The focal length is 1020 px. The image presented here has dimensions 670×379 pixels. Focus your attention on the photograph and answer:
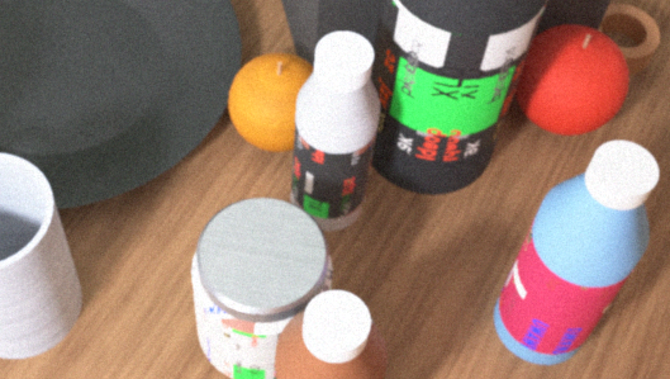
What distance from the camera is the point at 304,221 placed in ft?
1.75

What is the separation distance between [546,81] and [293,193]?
6.84 inches

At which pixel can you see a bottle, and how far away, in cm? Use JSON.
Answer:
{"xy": [578, 255], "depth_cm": 50.3}

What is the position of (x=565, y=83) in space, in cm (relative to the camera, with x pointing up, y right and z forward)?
(6.6, 14.3, 64.1)

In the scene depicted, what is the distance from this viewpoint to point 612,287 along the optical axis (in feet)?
1.72

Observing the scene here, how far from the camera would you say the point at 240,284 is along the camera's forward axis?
20.15 inches

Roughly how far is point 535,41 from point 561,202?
190 mm

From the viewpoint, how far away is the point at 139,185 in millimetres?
622

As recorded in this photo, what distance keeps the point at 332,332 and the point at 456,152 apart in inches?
7.70

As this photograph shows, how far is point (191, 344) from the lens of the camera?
23.38 inches

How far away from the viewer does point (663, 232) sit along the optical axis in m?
0.66

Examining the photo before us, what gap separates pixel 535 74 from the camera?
652 mm

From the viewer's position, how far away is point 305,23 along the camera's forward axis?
0.66 metres

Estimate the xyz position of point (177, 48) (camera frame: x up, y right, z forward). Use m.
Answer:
(0.097, -0.108, 0.700)
